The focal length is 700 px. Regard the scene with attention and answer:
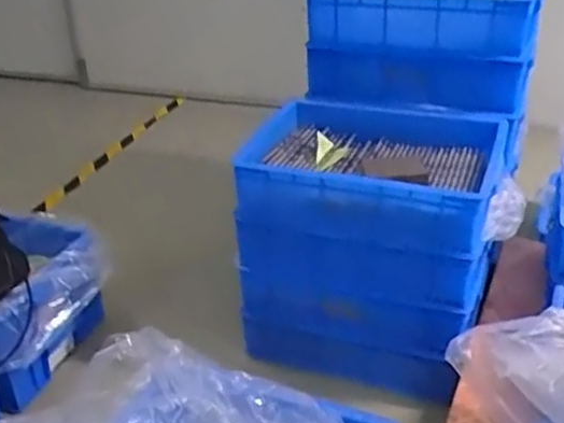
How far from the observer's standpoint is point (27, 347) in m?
1.165

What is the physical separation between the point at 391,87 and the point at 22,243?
801mm

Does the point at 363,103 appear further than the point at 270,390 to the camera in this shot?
Yes

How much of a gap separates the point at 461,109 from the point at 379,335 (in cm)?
42.1

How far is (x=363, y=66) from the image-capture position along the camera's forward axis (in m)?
1.236

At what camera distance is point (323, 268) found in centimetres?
115.0

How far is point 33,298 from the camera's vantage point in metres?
1.172

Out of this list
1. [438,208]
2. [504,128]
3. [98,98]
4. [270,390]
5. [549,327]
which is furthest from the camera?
[98,98]

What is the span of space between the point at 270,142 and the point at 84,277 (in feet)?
1.394

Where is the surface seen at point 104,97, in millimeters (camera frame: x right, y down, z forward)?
(-670, -432, 2608)

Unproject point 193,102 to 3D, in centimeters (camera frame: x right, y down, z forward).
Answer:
(-30.1, -36.8, 234.0)

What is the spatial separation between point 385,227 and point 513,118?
0.333 meters

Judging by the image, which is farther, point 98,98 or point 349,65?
point 98,98

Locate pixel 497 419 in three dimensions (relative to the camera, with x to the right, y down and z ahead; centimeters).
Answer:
(31.5, 30.3, 103.0)

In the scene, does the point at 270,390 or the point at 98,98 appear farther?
the point at 98,98

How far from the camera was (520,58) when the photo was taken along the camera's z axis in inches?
45.22

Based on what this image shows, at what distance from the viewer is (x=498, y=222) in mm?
1117

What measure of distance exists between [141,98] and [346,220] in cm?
163.2

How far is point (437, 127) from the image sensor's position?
1.220m

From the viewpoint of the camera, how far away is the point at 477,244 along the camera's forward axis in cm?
104.5

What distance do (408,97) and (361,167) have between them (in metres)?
0.205

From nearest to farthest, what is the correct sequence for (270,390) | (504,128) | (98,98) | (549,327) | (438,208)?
(270,390), (549,327), (438,208), (504,128), (98,98)

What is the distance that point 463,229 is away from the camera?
1.027m
